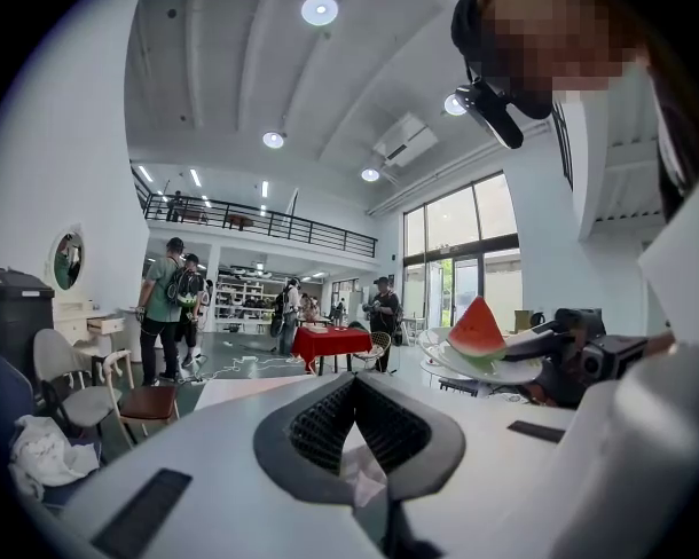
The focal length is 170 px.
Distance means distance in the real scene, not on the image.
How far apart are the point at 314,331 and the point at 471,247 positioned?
162.44 inches

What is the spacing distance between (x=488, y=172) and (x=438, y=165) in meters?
1.38

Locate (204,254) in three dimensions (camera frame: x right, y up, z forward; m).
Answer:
(-4.615, 0.828, 4.592)

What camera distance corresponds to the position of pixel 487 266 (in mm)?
3430

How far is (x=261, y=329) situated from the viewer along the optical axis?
5.03 meters

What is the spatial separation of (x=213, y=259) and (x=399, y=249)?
219.95 inches

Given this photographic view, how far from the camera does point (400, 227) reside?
581.1 cm

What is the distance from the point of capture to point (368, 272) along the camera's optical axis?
6.77 m

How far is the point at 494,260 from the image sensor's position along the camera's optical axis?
3.31 m

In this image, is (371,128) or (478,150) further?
(371,128)

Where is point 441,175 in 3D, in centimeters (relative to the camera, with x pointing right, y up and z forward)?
(256.9, 294.5, 414.0)

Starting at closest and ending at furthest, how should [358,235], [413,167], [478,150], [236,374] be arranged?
[236,374]
[478,150]
[413,167]
[358,235]

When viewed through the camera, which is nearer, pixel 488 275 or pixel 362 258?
pixel 488 275

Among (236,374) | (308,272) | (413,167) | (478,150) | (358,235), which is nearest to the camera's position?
(236,374)

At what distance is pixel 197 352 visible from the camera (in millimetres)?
2329

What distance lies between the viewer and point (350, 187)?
622.2 cm

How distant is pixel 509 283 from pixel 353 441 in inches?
169.52

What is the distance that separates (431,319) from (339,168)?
5993 millimetres

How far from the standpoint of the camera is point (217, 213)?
432.6 centimetres

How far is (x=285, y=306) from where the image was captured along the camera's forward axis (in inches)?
123.43

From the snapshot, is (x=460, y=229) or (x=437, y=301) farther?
(x=437, y=301)

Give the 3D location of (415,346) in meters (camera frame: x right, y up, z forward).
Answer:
(1.834, -1.862, 4.437)

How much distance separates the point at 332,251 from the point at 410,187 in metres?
3.20
